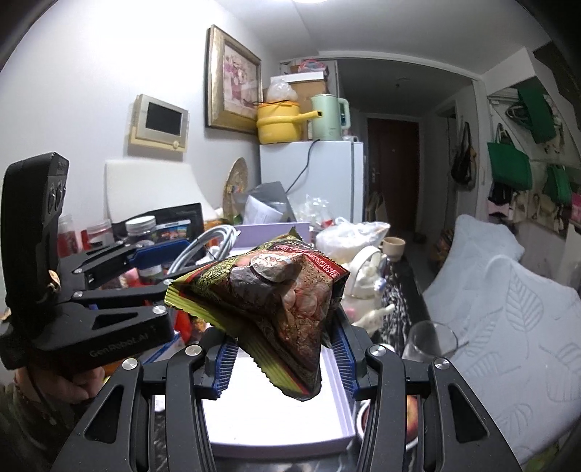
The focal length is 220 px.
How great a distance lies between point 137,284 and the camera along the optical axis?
1.182 feet

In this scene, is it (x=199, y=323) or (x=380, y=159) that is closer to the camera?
(x=199, y=323)

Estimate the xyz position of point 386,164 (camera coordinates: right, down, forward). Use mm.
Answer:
(1683, -1392, 3278)

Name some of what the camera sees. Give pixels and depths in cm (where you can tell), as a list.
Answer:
- open lavender box (276, 414): 27.2 cm
- white teapot (365, 276): 37.2 cm
- clear glass (429, 343)
- small dish (409, 425)

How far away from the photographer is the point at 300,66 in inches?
37.46

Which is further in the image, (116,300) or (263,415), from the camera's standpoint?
(263,415)

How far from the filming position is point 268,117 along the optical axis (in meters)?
0.928

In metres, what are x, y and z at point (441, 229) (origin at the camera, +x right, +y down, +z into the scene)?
(2.150, -0.256, 2.550)

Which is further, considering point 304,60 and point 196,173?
point 304,60

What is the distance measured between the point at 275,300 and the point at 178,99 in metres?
0.810

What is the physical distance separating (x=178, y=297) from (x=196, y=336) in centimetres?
41.5

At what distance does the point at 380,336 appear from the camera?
42.9 cm

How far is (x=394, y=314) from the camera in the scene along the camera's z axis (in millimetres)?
490

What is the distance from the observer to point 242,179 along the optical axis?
0.801 meters

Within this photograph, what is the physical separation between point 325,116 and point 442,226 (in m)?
2.552

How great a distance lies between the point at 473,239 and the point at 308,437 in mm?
845

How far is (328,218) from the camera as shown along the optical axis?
2.668ft

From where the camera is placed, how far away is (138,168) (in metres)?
0.496
